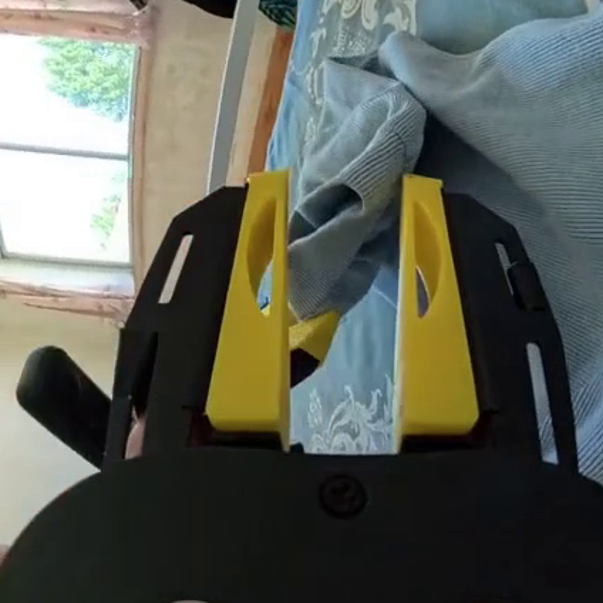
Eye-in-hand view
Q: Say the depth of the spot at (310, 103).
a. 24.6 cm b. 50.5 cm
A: b.
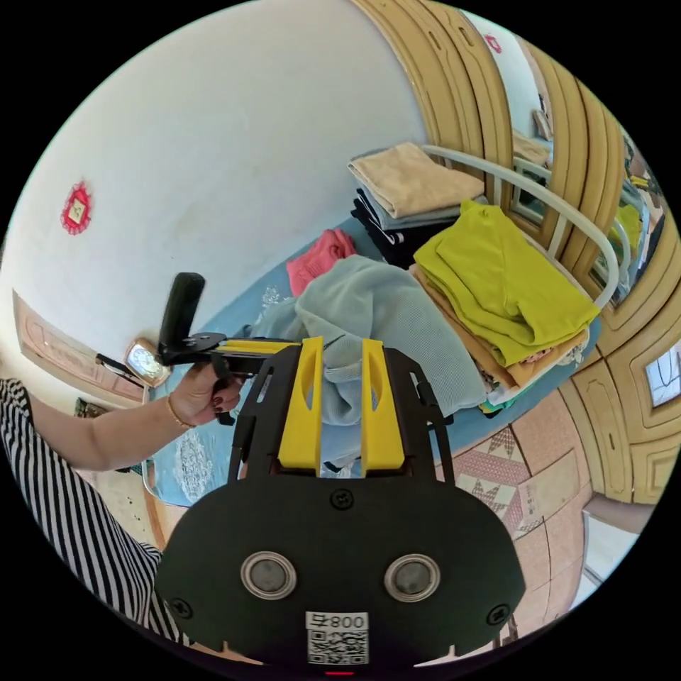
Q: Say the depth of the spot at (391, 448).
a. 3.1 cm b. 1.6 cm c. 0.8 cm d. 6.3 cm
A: d.
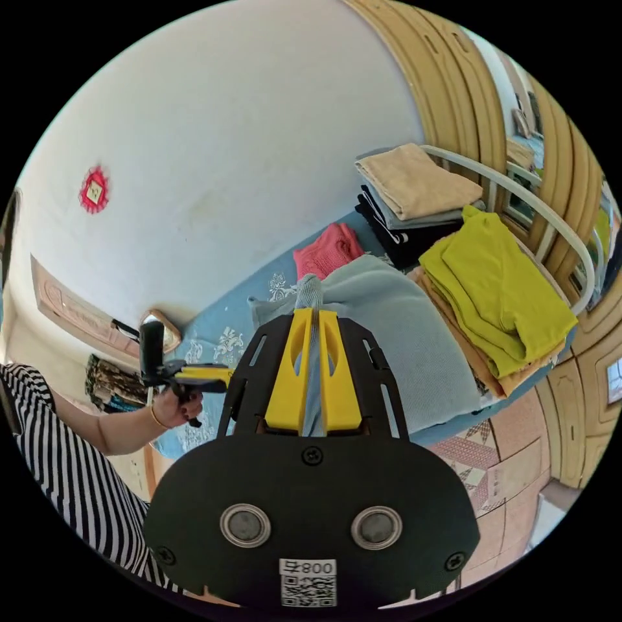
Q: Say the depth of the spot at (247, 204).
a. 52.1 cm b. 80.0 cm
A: b.
